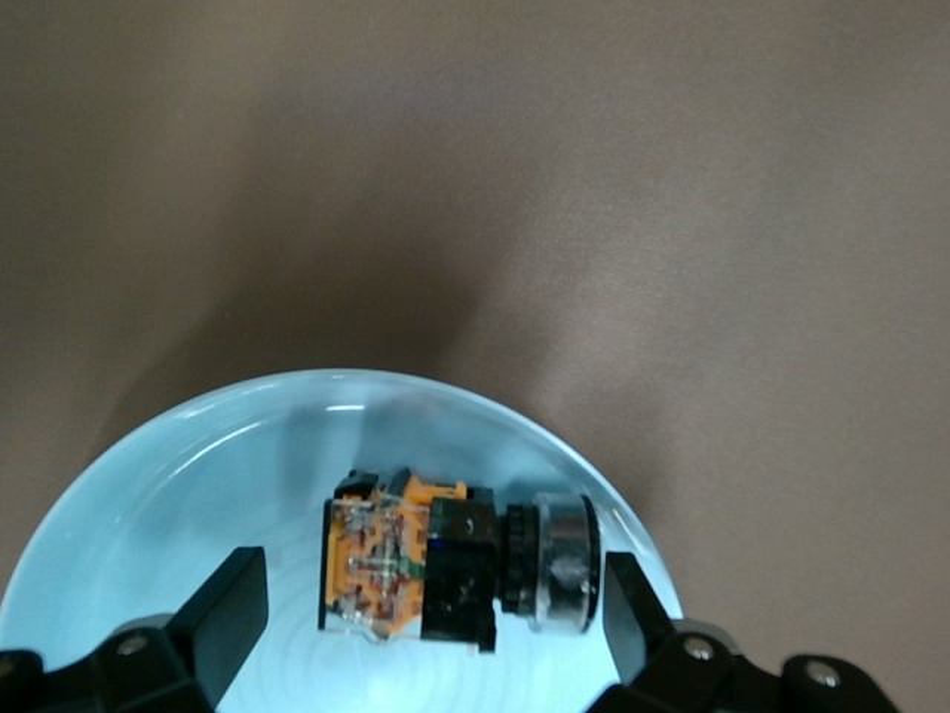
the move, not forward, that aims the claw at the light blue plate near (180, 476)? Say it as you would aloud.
Seven centimetres left, three centimetres up.

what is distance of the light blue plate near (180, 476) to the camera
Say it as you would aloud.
Sixteen centimetres.

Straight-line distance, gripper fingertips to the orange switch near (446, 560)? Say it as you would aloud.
Three centimetres.

